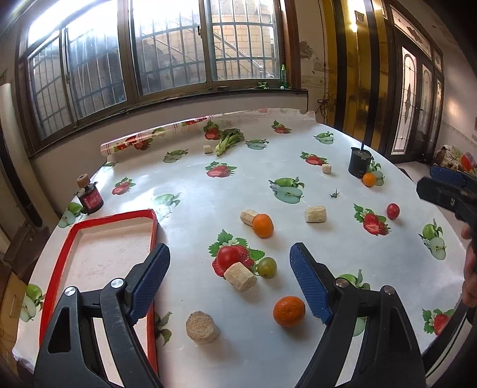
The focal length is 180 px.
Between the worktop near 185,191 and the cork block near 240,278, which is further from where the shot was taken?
worktop
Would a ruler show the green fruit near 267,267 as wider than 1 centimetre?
Yep
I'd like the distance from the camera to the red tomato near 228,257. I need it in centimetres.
22.7
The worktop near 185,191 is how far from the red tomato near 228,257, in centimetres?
21.3
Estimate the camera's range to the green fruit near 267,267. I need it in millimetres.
213
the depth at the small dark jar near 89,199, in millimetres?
347
